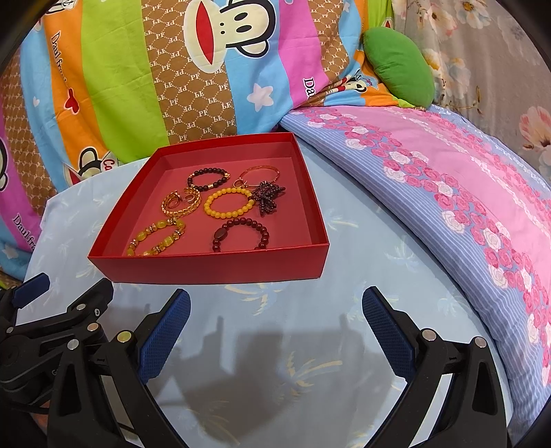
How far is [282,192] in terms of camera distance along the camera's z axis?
0.29 m

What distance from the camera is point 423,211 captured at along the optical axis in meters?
0.21

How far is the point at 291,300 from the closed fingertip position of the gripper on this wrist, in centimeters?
6.0

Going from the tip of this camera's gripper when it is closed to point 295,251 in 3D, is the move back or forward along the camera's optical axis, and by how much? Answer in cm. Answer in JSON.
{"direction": "forward", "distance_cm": 3.2}

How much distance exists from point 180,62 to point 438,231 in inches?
18.90

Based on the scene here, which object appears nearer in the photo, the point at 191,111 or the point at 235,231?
the point at 235,231

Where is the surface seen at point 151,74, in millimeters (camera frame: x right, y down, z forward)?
(-235, -295, 266)

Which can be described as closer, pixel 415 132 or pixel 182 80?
pixel 182 80

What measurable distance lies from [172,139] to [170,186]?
0.416 feet

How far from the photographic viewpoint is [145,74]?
0.26m

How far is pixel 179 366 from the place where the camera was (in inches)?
5.50

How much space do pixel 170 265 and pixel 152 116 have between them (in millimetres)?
331

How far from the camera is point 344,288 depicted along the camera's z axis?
188mm

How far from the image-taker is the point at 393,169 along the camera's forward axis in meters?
0.26

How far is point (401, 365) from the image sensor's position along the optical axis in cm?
6.1

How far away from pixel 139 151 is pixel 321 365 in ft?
1.53

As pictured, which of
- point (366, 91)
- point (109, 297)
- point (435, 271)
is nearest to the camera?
point (109, 297)

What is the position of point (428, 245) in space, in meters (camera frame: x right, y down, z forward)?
(0.174, 0.015, 0.200)

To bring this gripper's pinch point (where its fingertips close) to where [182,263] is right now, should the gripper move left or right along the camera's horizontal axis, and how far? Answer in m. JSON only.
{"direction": "left", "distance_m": 0.079}

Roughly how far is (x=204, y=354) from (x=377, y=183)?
0.893ft

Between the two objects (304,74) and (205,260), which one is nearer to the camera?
(205,260)

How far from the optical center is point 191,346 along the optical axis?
0.502 feet

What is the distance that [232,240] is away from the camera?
0.759 feet

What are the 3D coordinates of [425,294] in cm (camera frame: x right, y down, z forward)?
(15.2, 6.4, 17.3)

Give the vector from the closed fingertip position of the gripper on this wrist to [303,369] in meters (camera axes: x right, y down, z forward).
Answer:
(0.020, 0.070, 0.012)

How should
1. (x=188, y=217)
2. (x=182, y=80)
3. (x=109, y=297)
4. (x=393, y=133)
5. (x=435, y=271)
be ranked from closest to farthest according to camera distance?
(x=109, y=297) → (x=435, y=271) → (x=188, y=217) → (x=182, y=80) → (x=393, y=133)

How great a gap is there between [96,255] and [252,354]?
19.2 cm
